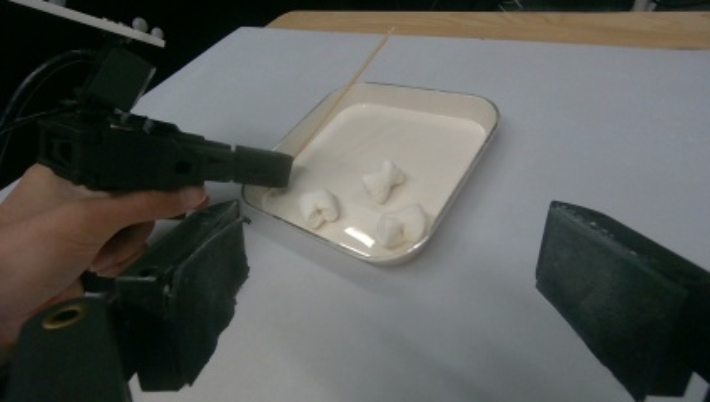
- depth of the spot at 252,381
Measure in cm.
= 18.7
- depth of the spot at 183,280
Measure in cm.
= 6.5
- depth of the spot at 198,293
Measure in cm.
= 7.0
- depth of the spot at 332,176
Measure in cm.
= 27.2
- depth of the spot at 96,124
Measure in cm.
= 20.0
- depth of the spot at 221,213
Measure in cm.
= 8.4
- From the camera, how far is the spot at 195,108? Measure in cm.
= 42.7
